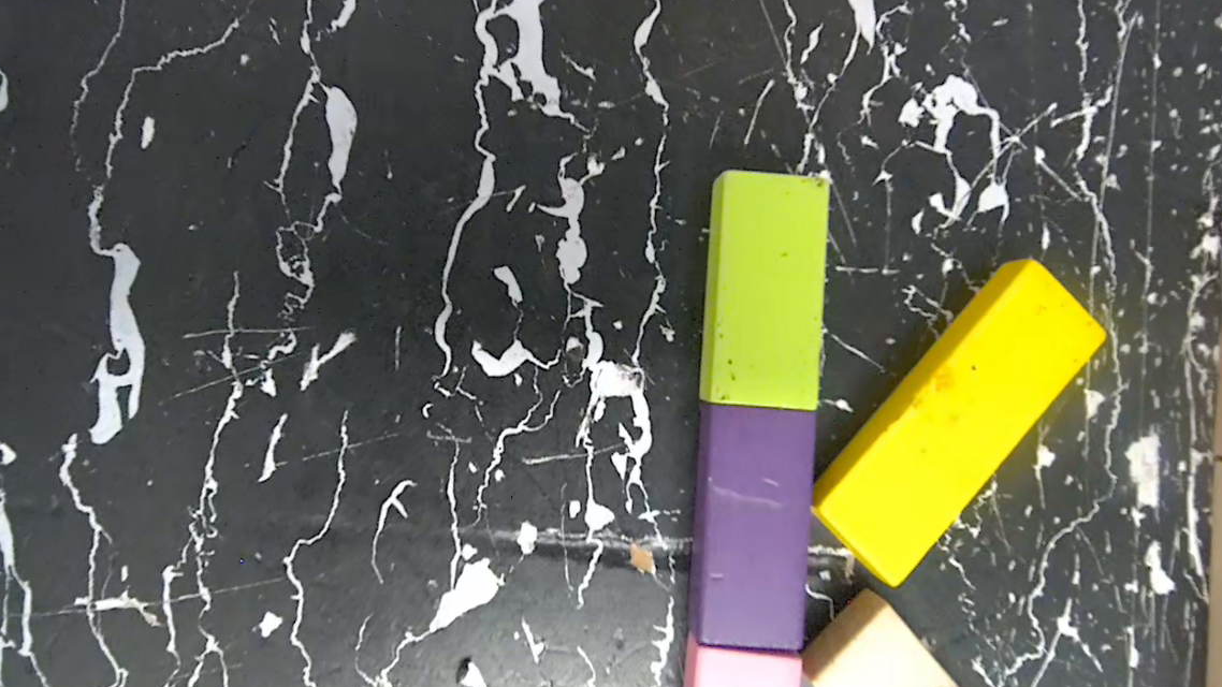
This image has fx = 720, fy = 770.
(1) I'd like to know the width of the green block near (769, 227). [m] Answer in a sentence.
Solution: To grasp the green block near (769, 227), the gripper must open about 0.032 m.
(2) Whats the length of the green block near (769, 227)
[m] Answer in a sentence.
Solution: Taking its longest dimension, the green block near (769, 227) measures about 0.060 m.
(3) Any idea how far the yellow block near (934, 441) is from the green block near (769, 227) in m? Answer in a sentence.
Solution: The straight-line distance between the yellow block near (934, 441) and the green block near (769, 227) is 0.071 m.
